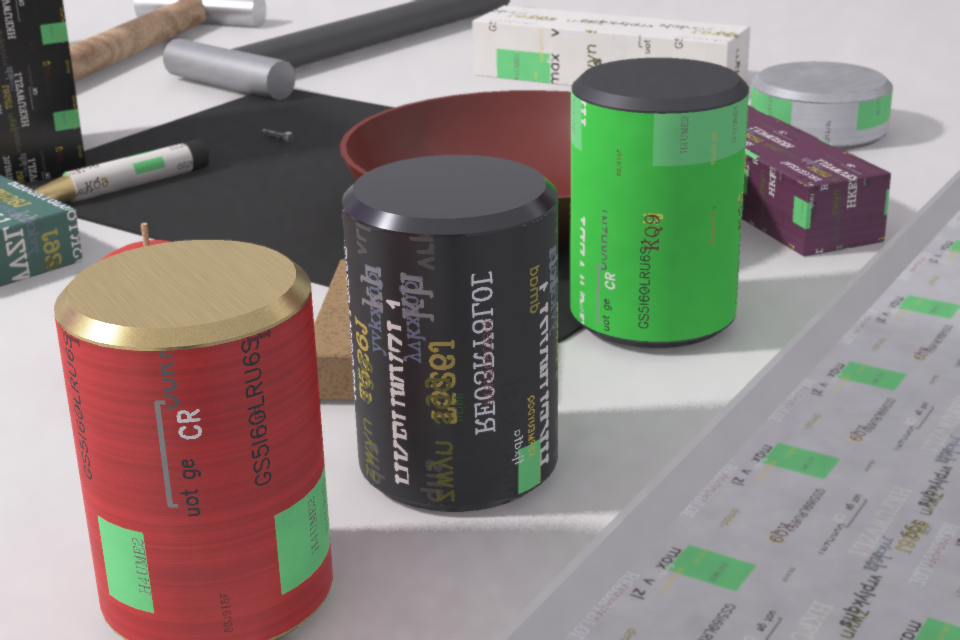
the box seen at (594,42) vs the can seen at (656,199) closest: can
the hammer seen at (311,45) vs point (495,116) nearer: point (495,116)
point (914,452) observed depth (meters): 1.928
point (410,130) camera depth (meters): 0.810
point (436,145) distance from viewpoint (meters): 0.816
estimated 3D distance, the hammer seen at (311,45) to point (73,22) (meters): 0.287
